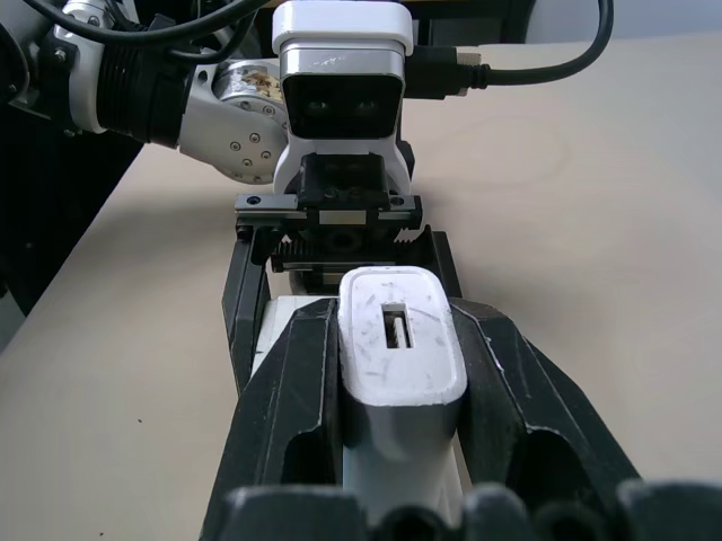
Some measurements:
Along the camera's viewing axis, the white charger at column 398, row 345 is 0.082 meters out.
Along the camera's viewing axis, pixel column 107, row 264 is 0.250 meters out.
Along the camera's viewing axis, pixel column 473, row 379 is 0.073 meters out.
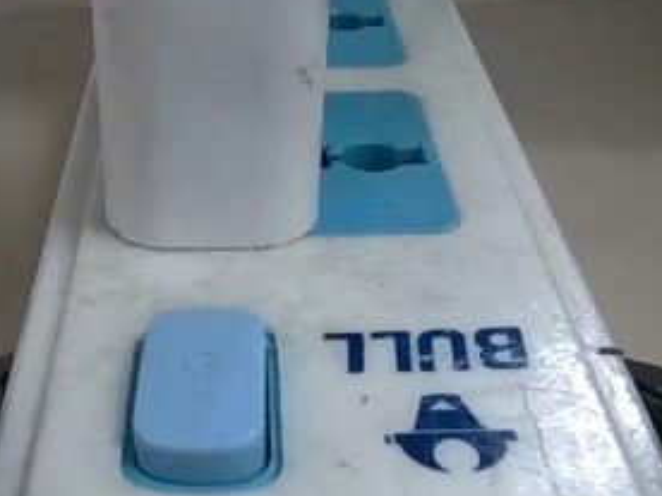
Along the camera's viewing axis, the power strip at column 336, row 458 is 0.077 meters out.
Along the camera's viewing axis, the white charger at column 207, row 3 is 0.082 meters out.
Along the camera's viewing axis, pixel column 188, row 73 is 0.087 meters out.
